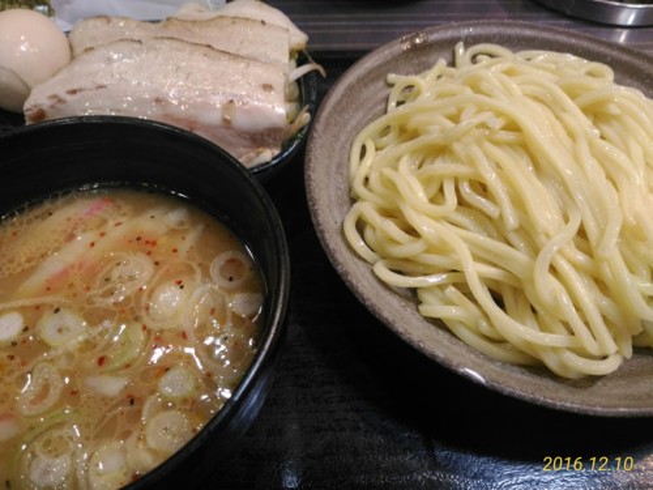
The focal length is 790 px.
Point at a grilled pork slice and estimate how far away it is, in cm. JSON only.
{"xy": [173, 93], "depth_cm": 43.0}
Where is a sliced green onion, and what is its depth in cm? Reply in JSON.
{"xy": [62, 328], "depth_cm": 31.8}
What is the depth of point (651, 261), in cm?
36.3
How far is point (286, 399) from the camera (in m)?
0.371
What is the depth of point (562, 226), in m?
0.365
